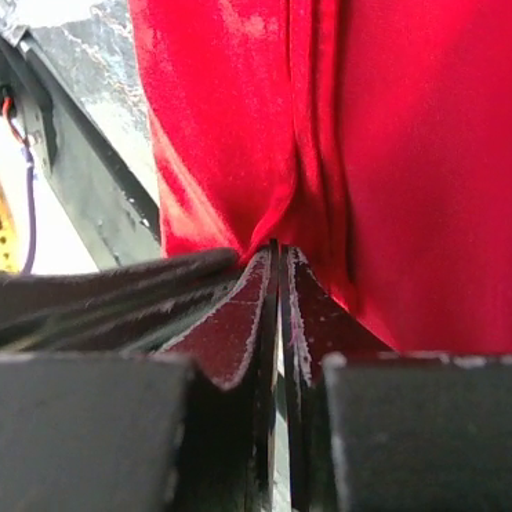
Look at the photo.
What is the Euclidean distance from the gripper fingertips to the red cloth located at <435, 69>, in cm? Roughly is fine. 7 centimetres.
